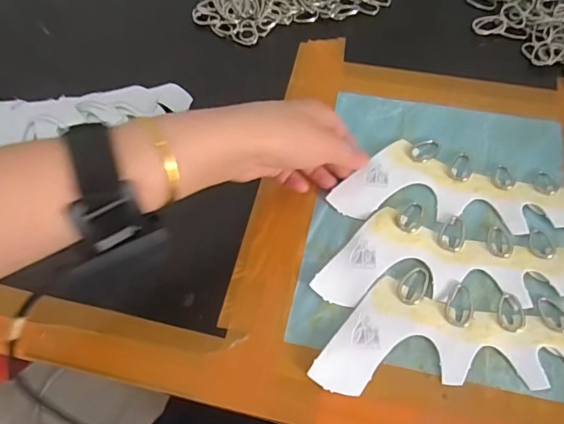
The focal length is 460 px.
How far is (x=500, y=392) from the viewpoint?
309 mm

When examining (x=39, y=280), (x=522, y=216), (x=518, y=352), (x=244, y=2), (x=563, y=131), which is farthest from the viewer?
(x=244, y=2)

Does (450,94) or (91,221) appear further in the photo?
(450,94)

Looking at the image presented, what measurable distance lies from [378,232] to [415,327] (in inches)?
3.13

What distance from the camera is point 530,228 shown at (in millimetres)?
368

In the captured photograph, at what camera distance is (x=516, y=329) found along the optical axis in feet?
1.077

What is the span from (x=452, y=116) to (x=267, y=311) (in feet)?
0.835

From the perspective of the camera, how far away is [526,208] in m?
0.376

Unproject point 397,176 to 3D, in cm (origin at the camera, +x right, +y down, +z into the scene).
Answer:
(10.0, -3.0, 39.6)

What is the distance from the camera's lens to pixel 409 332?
0.331 m

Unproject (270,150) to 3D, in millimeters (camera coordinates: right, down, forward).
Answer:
(-7, -39, 298)

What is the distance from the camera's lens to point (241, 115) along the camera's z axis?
0.955 ft

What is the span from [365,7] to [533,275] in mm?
337

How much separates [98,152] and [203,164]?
0.186 ft

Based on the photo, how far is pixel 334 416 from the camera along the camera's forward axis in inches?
12.17

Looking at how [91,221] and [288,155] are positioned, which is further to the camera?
[288,155]

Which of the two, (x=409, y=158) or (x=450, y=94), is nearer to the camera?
(x=409, y=158)

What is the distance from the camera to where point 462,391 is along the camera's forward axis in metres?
0.311

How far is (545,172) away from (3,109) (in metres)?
0.487

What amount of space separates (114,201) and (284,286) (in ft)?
0.498

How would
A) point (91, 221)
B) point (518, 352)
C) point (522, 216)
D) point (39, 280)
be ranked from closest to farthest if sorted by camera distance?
1. point (91, 221)
2. point (39, 280)
3. point (518, 352)
4. point (522, 216)

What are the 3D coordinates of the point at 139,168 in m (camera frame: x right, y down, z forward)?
(-0.077, -0.024, 0.257)

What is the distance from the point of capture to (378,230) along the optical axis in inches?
14.55
